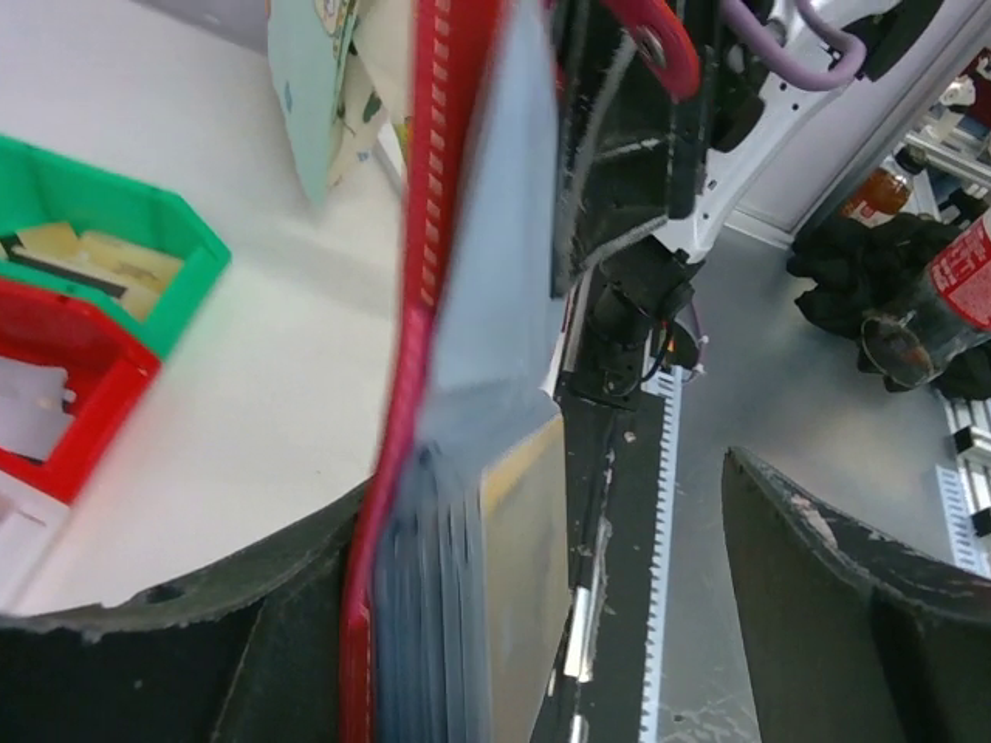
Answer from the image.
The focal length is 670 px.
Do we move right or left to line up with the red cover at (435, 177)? left
